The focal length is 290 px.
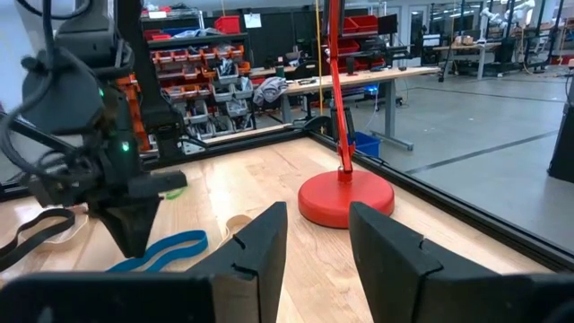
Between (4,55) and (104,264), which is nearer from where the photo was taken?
(104,264)

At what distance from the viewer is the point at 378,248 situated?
0.078 meters

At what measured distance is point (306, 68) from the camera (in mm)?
3232

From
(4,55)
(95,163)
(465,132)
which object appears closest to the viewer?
(95,163)

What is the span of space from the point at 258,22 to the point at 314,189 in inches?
173.87

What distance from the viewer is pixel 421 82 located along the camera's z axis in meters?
6.036

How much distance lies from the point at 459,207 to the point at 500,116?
13.216 ft

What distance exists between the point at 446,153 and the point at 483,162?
0.315 meters

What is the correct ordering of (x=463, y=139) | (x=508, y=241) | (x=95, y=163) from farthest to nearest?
1. (x=463, y=139)
2. (x=508, y=241)
3. (x=95, y=163)

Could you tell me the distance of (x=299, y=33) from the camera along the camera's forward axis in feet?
14.850

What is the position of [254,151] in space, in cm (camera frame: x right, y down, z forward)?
(-8.7, -3.0, 73.8)

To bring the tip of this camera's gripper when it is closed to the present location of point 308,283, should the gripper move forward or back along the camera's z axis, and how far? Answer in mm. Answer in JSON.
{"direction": "forward", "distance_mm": 199}

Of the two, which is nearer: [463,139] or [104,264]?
[104,264]

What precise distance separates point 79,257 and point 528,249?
0.552m

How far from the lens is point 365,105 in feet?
15.501

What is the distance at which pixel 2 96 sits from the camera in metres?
4.242

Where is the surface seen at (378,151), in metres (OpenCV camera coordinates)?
(0.849, -0.112, 2.725)

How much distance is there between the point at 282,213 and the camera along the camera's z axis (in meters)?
0.094

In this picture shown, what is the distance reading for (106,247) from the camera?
16.03 inches

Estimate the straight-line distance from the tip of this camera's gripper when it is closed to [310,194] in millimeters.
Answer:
332

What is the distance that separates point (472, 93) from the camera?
486.4 centimetres

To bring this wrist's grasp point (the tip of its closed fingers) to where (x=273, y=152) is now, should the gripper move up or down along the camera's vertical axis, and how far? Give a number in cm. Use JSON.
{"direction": "up", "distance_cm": 4.3}

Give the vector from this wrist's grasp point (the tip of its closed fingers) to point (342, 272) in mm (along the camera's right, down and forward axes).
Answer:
(48, 101, 208)

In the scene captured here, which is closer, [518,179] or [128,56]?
[128,56]

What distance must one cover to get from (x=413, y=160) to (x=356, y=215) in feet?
8.984

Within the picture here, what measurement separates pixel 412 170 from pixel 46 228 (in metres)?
2.422

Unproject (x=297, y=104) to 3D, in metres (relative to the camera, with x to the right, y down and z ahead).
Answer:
(0.130, -0.871, 4.319)
